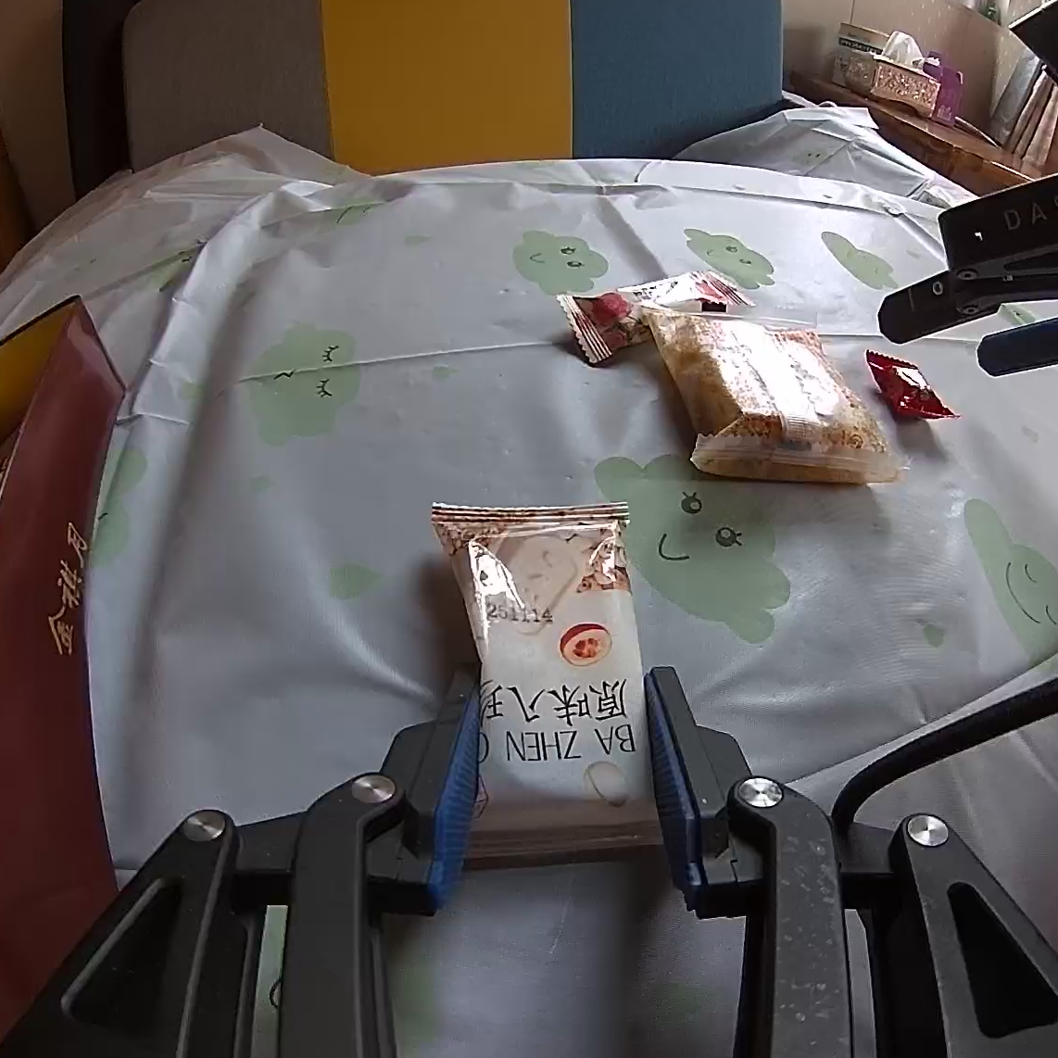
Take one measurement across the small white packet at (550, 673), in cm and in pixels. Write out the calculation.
Actual span: about 3.3 cm
Edge pixels: (481, 680), (641, 665)
Span in pixels = sqrt((641 - 481)^2 + (680 - 665)^2) = 161 px
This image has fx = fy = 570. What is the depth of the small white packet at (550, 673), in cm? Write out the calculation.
Distance from the camera = focal length * actual span / span in pixels = 570 * 3.3 / 161 = 11.7 cm
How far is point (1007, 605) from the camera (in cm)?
14.2
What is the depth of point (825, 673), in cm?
13.0
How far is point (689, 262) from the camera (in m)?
0.257
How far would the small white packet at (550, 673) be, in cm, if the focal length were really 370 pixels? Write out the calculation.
Distance from the camera = focal length * actual span / span in pixels = 370 * 3.3 / 161 = 7.6 cm
